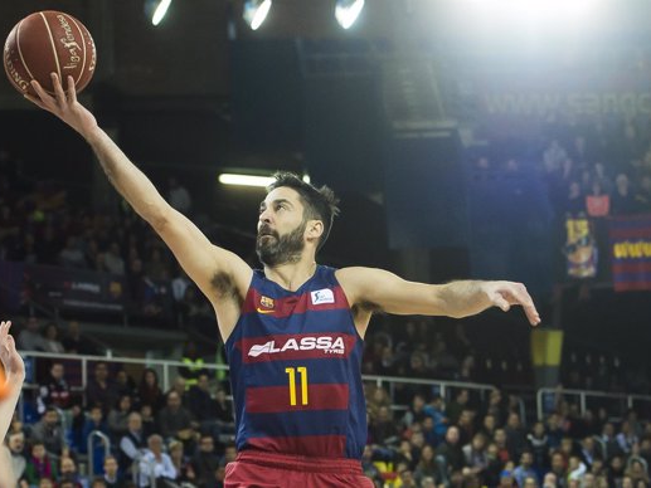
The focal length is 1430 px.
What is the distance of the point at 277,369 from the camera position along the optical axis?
18.4ft

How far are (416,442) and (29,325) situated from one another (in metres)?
5.05

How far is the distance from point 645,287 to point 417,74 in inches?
189

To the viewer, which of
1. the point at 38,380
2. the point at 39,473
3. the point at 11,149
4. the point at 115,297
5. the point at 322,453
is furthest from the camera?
the point at 11,149

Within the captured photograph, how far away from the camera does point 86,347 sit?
19922mm

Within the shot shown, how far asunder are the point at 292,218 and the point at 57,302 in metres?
15.3

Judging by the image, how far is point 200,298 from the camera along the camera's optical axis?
2354 cm

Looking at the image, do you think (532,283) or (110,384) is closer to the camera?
(110,384)

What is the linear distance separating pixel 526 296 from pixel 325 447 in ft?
3.48

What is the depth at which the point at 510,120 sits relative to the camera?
22139 mm

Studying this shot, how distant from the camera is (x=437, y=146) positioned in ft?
72.1

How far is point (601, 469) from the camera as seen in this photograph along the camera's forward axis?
18699 mm

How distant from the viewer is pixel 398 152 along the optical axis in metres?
22.3

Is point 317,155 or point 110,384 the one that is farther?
point 317,155

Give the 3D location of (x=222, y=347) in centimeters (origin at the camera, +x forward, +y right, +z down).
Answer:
(2211, -159, 160)

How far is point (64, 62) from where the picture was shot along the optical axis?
548 cm

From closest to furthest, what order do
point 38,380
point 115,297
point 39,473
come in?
point 39,473, point 38,380, point 115,297

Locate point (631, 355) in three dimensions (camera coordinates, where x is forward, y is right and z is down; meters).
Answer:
(29.82, 6.34, 2.31)

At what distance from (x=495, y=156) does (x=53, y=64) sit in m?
17.0

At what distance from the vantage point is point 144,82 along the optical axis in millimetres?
25628

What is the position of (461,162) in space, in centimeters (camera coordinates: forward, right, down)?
(2195, 208, -124)

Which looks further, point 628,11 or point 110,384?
point 628,11

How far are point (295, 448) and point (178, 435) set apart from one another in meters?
11.0
